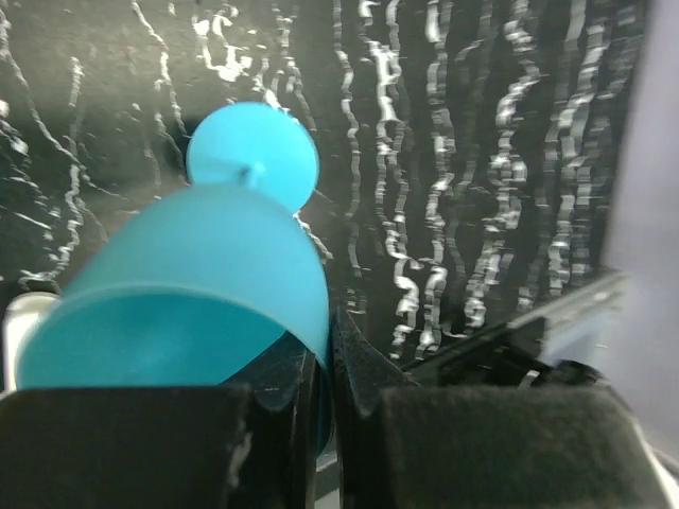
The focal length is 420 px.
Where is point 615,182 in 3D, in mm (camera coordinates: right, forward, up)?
(393, 569, 103)

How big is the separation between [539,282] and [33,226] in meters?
0.553

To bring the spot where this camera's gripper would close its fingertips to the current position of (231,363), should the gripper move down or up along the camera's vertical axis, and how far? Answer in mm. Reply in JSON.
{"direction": "down", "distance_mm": 19}

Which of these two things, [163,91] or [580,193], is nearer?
[163,91]

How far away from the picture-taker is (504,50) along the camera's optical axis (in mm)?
394

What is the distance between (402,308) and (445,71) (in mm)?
231

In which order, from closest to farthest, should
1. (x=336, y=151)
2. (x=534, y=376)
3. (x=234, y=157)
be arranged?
(x=234, y=157) → (x=336, y=151) → (x=534, y=376)

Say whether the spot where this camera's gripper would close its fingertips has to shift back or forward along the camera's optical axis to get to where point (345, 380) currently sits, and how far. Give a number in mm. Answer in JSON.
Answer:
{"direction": "back", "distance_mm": 71}

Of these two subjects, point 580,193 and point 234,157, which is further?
point 580,193

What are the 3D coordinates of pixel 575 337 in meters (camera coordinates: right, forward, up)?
(0.386, 0.653, -0.128)

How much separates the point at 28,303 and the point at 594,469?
0.990ft

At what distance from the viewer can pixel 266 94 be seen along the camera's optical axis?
0.977ft

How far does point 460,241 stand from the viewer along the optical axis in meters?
0.449

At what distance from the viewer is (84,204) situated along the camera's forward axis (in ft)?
0.861

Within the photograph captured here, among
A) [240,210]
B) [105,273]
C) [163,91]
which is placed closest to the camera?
[105,273]

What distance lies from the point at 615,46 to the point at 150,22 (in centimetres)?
50.3

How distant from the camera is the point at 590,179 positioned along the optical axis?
1.755 feet

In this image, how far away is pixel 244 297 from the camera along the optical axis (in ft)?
0.307

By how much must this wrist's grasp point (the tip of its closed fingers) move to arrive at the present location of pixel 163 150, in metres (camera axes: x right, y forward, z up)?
(-0.110, 0.127, 0.090)

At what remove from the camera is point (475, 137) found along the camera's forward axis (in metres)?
0.413

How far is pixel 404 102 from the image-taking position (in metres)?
0.358

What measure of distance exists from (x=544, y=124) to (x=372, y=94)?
23.4 centimetres

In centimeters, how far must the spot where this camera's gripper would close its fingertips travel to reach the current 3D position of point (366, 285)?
25.6

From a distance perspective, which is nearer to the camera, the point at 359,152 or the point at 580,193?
the point at 359,152

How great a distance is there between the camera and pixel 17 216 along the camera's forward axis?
0.247 meters

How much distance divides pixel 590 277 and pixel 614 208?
0.105 m

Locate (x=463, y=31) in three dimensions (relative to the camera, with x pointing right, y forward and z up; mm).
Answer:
(116, 364, 200)
